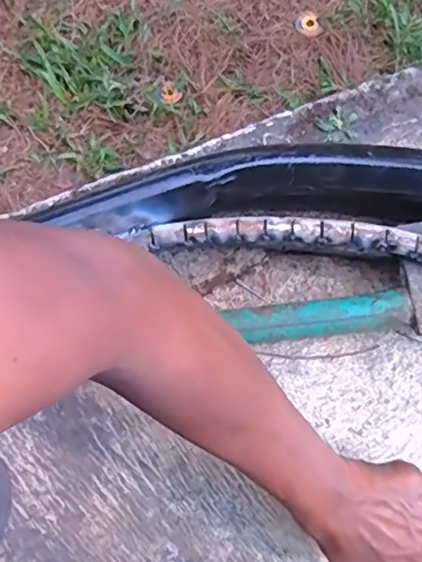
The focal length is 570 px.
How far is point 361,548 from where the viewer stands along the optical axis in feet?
1.334

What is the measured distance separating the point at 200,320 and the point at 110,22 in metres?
0.985

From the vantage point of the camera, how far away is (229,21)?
108.4cm

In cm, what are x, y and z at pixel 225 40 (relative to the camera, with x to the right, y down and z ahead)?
(2.7, -46.7, 107.7)

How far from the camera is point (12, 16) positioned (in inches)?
44.33

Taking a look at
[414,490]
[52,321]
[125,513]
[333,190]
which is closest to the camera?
[52,321]

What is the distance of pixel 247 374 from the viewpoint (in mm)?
312

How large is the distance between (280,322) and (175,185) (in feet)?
0.486

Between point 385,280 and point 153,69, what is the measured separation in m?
0.738

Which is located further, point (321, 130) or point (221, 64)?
point (221, 64)

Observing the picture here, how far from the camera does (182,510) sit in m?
0.521

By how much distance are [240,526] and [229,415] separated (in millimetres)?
250

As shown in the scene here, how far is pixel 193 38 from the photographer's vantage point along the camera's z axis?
1.083 metres

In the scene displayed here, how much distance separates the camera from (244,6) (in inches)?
43.13

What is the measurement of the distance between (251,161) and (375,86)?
199mm

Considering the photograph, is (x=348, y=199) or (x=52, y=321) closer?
(x=52, y=321)

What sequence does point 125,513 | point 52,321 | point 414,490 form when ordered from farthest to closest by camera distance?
point 125,513
point 414,490
point 52,321

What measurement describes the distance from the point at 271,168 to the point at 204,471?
276mm

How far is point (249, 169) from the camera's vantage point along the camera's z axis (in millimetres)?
454

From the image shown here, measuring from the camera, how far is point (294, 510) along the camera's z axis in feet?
1.216

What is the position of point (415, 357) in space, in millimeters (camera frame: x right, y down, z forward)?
(188, 70, 524)

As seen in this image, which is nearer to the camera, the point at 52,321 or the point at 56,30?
the point at 52,321

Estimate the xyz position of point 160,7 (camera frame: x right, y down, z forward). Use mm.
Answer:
(-100, -540, 1096)
